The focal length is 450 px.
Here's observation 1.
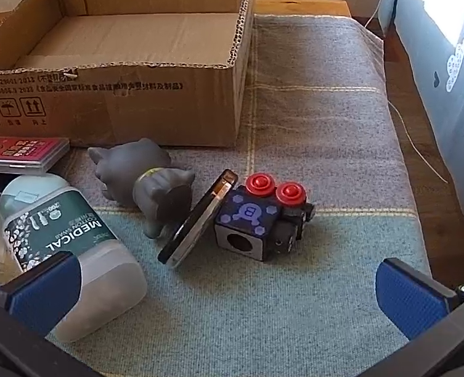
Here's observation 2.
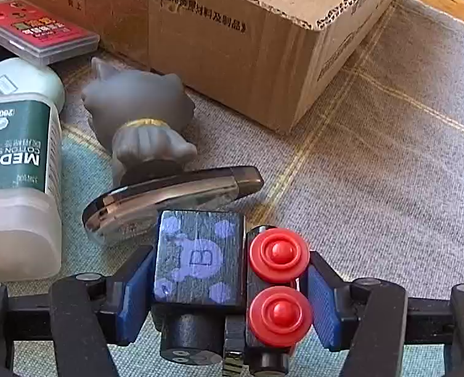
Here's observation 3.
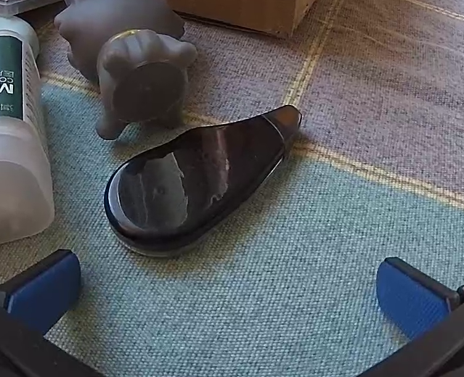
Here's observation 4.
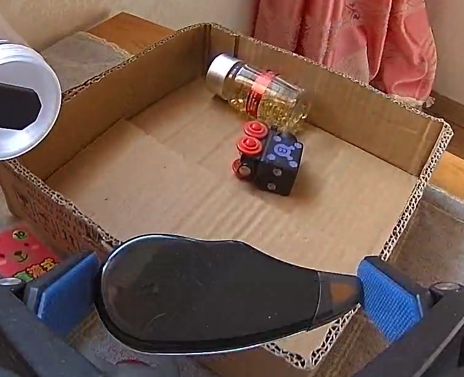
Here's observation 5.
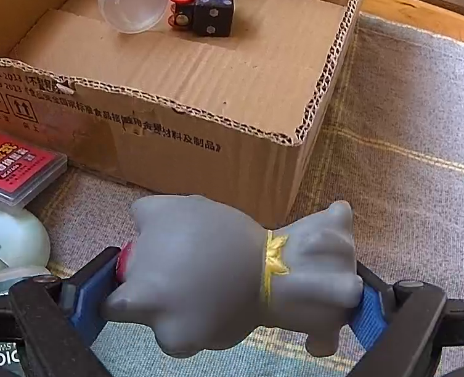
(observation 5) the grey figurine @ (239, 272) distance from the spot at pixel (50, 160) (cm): 18.9
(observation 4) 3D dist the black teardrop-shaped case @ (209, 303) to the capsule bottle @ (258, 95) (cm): 29.1
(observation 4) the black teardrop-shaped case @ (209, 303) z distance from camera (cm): 12.1
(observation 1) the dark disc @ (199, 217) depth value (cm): 27.3
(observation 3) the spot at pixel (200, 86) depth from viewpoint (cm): 21.0
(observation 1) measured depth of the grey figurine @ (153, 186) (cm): 28.1
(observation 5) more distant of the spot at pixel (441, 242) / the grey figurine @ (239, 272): spot at pixel (441, 242)
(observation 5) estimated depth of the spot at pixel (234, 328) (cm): 11.8
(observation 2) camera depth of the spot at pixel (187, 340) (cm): 11.9
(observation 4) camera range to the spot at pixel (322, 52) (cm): 92.3
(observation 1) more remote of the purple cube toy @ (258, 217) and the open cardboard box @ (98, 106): open cardboard box
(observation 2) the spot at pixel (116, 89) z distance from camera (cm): 21.5
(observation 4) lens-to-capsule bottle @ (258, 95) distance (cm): 38.8
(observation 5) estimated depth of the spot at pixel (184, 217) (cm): 12.2
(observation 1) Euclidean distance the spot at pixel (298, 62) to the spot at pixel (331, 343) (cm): 30.7
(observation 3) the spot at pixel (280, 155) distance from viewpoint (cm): 17.3
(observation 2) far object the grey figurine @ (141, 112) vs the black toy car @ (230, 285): grey figurine
